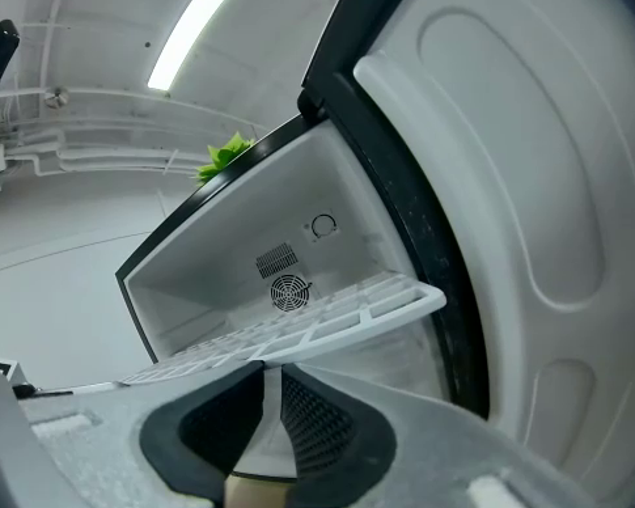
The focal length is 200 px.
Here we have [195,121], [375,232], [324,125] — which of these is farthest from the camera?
[195,121]

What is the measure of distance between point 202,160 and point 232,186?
261.7cm

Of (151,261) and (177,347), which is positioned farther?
(177,347)

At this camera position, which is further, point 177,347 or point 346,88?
point 177,347

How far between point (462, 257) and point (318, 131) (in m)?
0.154

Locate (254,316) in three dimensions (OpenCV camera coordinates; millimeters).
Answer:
(-141, 143, 422)

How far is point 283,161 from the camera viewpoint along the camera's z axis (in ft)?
0.615

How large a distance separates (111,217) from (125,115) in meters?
1.203

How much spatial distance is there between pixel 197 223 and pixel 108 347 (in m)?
1.906

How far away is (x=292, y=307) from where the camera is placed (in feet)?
1.322

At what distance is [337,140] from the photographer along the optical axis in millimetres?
169

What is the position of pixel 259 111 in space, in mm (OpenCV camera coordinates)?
(-889, -2463, 2919)

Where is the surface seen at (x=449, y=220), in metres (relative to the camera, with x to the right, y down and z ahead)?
(0.067, -0.017, 0.094)

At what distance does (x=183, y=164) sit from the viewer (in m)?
1.966

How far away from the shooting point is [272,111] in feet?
10.037

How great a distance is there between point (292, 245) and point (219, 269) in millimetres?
190

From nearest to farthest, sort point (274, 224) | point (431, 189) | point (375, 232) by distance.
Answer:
point (431, 189), point (375, 232), point (274, 224)

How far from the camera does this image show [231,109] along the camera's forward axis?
254.4cm

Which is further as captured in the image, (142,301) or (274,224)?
(274,224)

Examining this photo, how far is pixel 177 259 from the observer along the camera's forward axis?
26.2cm

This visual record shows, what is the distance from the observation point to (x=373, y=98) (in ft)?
0.302

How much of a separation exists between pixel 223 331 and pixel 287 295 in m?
0.175

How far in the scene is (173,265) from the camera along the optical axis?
0.265 m
